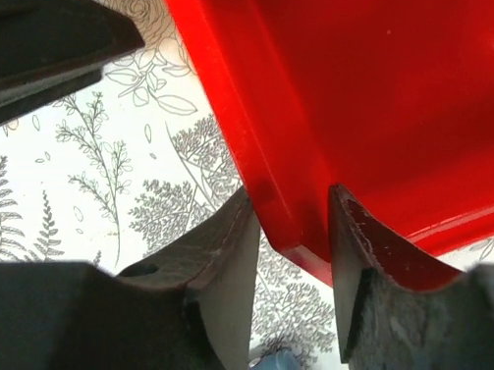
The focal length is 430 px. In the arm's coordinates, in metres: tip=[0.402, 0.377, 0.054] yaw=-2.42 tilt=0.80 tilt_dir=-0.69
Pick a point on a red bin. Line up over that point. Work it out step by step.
Red bin: pixel (475, 84)
Going straight down, the gripper lands at: (294, 191)
Offset right in the image ≈ 0.070 m
Offset up in the image ≈ 0.038 m
Image right, in the arm's axes = (cos(yaw), sin(yaw)) = (cos(-2.42), sin(-2.42)) = (-0.751, -0.661)
Image up, in the arm's axes = (-sin(yaw), cos(yaw)) = (0.661, -0.751)
Move = offset right × image right + offset up × image up = 0.070 × (-0.751, -0.661) + 0.038 × (0.661, -0.751) = (-0.027, -0.075) m
New position = tip + move = (0.402, 0.377) + (-0.027, -0.075) = (0.375, 0.302) m
Distance to move = √((-0.027)² + (-0.075)²) = 0.080 m
Lined up to begin with (within 0.02 m)? 0.080 ≥ 0.02, so no
